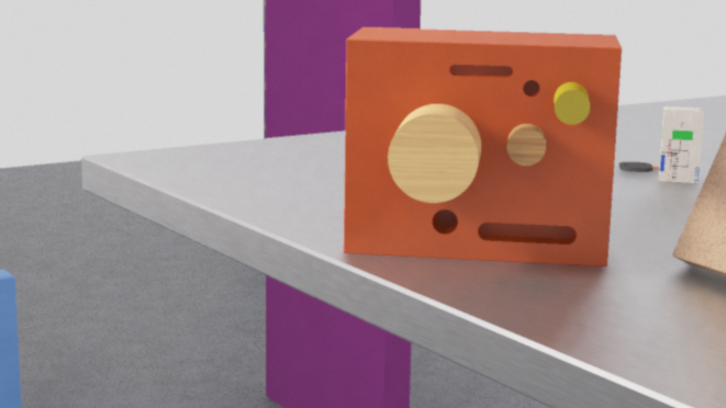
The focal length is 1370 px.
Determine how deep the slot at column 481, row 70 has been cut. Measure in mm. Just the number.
6
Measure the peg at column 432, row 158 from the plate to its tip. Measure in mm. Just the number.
39
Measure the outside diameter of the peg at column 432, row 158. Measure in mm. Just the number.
52
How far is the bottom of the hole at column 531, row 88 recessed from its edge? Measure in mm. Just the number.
11
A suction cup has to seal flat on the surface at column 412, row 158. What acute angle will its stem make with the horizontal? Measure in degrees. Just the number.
0
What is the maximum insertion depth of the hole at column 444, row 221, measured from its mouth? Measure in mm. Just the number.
20
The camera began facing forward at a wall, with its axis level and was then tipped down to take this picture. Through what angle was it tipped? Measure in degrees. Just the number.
13
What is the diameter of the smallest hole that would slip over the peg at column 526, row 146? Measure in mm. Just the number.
22
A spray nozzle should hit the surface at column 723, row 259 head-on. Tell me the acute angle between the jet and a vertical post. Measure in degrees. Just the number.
63
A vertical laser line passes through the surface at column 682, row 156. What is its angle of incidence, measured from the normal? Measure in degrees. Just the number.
90
